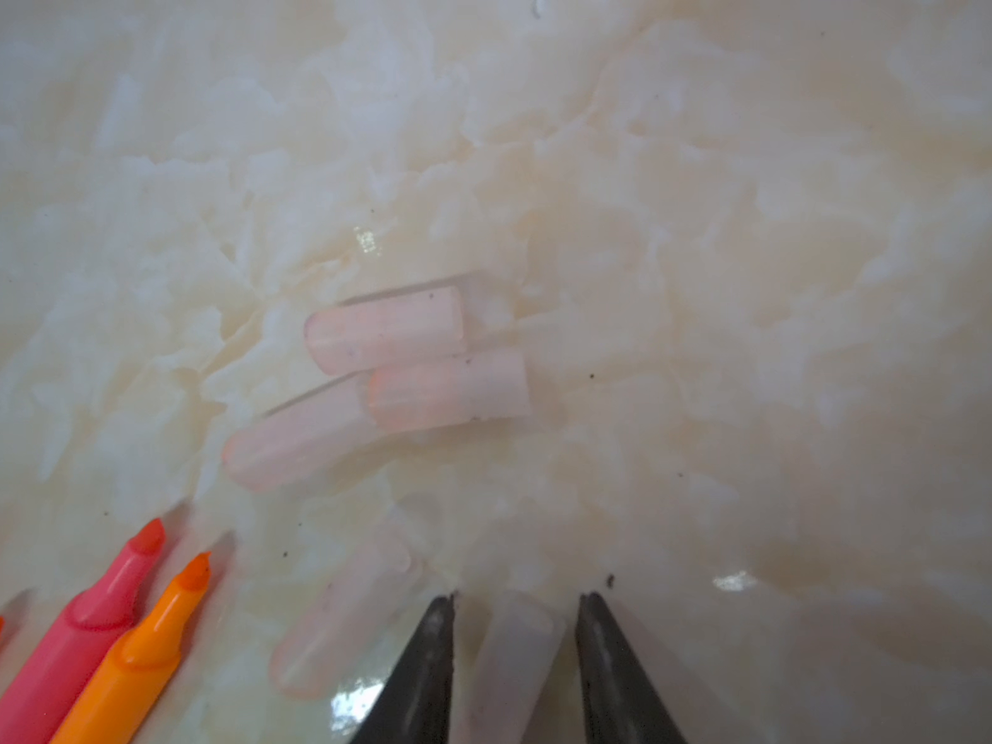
After a 1.2 cm push forward along its pointing axis, is the end effector still shy of the pen cap at <482, 374>? Return a boolean.
True

In the tool frame, what's the up-or-down component of the offset to the pen cap at <482, 374> from the tool axis in cm? Round it.
Up 5 cm

teleop check: sideways distance from claw to the orange pen at <111, 707> in cm? Round it.
Left 9 cm

Where along the depth axis is the pink pen at <23, 720>, counting from the camera in cm? Round it.
10 cm

How far do I shift left or right to line up with the pink pen at <23, 720> in cm? Round it.
Left 12 cm

